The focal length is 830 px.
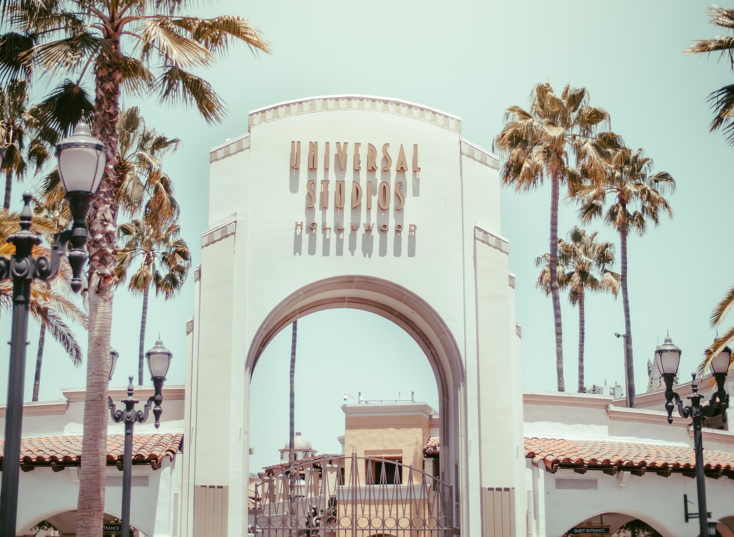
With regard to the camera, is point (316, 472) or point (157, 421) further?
point (316, 472)

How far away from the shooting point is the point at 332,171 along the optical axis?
15.0m

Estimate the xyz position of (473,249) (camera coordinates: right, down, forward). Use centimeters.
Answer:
(193, -35, 1507)

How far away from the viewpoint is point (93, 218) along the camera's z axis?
38.7 ft

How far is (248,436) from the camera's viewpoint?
14241mm

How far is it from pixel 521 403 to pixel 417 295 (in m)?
2.73

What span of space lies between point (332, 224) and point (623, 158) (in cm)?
1911

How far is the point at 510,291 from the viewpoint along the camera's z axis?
15.1 metres

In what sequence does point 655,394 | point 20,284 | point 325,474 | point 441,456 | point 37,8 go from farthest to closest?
point 655,394 > point 441,456 > point 325,474 > point 37,8 > point 20,284

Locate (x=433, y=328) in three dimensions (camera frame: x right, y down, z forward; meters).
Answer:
(1.25, 1.12, 15.46)

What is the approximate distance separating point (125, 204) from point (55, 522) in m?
7.78

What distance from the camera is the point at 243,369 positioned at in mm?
14016

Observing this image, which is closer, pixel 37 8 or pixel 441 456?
pixel 37 8

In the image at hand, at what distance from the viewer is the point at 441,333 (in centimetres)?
1522

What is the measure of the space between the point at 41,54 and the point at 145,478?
8.33 m

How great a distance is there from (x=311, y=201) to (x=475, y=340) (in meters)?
3.84

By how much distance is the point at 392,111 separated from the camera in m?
15.3

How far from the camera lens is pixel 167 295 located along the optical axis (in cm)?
3261

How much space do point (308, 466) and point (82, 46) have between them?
9.75 metres

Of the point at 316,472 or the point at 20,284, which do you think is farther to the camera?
the point at 316,472

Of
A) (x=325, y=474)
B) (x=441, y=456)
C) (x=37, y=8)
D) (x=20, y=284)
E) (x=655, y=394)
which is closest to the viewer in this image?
(x=20, y=284)

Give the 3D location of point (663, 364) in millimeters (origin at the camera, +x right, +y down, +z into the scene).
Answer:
(4722, 1532, 13211)

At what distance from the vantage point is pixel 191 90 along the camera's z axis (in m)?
12.9
